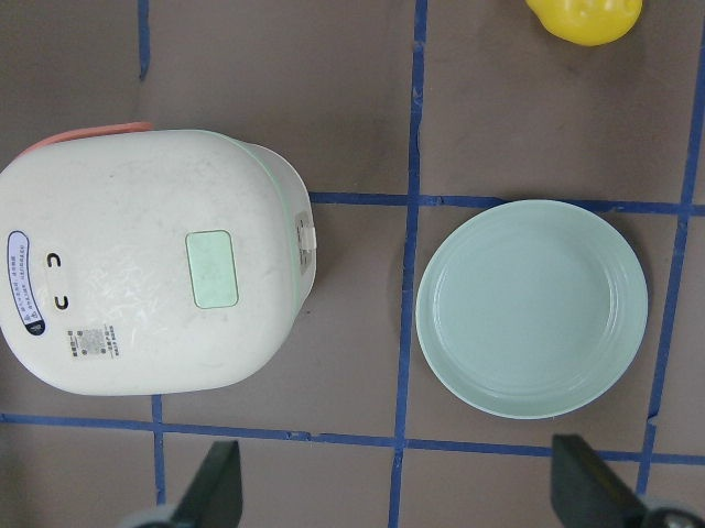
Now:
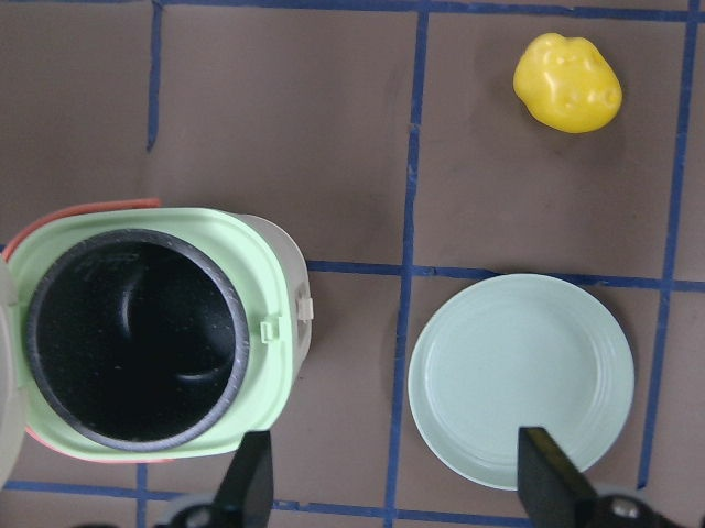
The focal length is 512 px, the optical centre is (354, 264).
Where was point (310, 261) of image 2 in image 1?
[313, 192]
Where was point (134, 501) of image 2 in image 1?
[151, 433]
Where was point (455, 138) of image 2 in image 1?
[463, 56]
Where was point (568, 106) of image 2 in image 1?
[583, 14]
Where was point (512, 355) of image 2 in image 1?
[522, 285]
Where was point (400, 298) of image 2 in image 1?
[407, 229]
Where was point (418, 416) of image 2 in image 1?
[426, 347]
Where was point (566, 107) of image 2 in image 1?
[581, 16]
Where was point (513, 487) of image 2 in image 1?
[522, 416]
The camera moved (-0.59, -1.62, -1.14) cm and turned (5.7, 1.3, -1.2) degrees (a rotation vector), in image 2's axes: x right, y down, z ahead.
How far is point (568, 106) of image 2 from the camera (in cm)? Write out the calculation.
Same point in image 1: (583, 14)
Lens distortion: small
Corrected for the turn = (583, 14) rotated by (-5.7, -1.3, 1.2) degrees = (565, 81)
Shift in y = 81 − 106 = -25 px
Pixels from centre = 81 − 264 = -183 px
Depth = (focal length × move down − pixels from centre × move ahead) / shift = (512 × (-1.62) − (-183) × (-1.14)) / (-25) = (-829.44 − 208.62) / (-25) = -1038.06 / (-25) = 41.5 cm
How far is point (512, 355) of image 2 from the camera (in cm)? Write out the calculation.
Same point in image 1: (522, 285)
Lens distortion: small
Corrected for the turn = (522, 285) rotated by (-5.7, -1.3, 1.2) degrees = (510, 339)
Shift in y = 339 − 355 = -16 px
Pixels from centre = 339 − 264 = 75 px
Depth = (focal length × move down − pixels from centre × move ahead) / shift = (512 × (-1.62) − 75 × (-1.14)) / (-16) = (-829.44 − (-85.5)) / (-16) = -743.94 / (-16) = 46.5 cm
